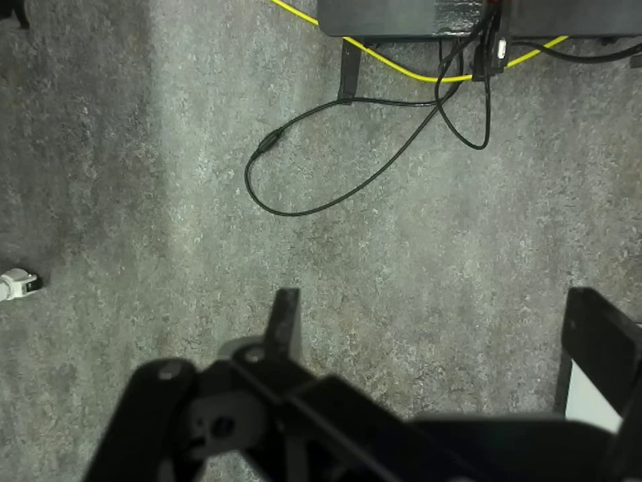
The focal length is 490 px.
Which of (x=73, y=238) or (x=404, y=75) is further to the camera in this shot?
(x=73, y=238)

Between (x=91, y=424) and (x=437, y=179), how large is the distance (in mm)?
1516

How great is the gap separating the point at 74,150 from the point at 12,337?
0.754 m

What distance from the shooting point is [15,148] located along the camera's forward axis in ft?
5.195

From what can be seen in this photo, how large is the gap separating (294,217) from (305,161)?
0.168 meters

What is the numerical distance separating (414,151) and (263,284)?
24.14 inches

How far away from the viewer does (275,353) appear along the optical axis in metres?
0.117

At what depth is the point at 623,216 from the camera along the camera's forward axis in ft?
4.159

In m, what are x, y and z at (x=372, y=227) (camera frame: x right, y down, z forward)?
(0.148, -0.040, 1.410)

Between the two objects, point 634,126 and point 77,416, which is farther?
point 77,416

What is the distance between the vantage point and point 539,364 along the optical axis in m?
1.421

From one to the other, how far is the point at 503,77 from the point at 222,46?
2.493ft

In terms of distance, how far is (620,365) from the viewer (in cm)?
12.6

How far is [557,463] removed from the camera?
0.274ft

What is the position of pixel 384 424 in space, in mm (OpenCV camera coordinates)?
(11, 32, 85)

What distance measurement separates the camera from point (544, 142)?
1.255 metres

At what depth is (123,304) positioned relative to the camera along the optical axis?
5.456 feet

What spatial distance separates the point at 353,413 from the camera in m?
0.088

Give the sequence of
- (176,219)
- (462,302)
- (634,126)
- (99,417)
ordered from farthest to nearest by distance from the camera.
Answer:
(99,417) → (176,219) → (462,302) → (634,126)

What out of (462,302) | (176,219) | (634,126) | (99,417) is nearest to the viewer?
(634,126)

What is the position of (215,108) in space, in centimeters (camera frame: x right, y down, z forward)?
(-30.5, -38.3, 142.0)

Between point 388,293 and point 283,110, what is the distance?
0.613 metres

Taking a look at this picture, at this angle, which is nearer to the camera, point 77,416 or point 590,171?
point 590,171
